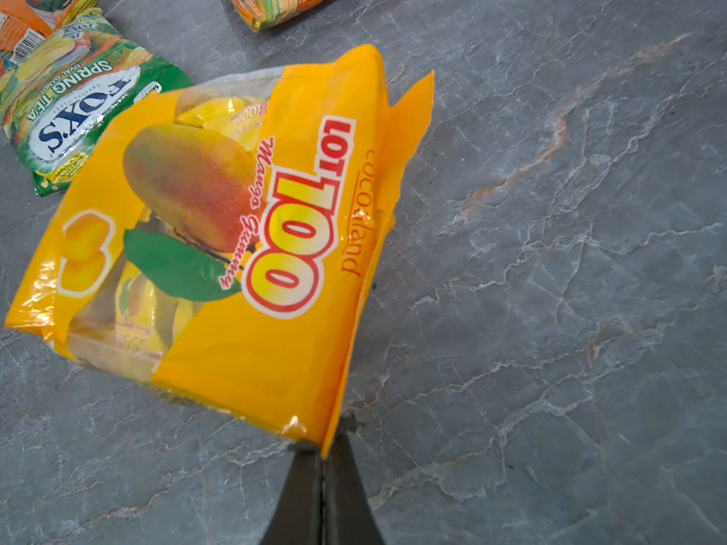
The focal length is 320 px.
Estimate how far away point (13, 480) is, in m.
0.18
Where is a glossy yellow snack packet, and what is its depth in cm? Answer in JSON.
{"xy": [210, 247], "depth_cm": 11.8}
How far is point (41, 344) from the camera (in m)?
0.20
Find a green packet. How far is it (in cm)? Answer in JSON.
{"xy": [85, 74], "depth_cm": 24.1}
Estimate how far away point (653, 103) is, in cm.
18.0
